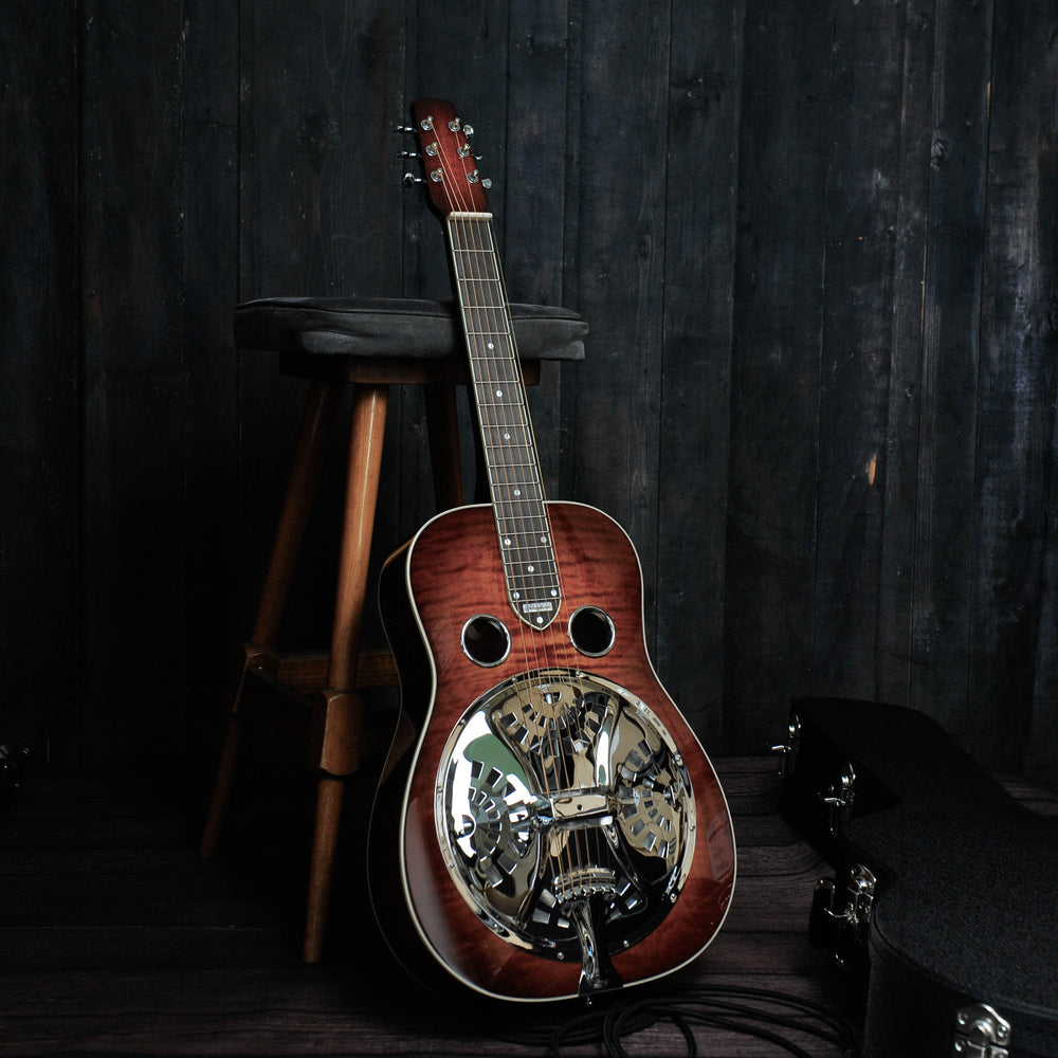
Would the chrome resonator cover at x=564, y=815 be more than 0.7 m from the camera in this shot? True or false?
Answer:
true
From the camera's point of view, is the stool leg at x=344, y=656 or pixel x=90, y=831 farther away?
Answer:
pixel x=90, y=831
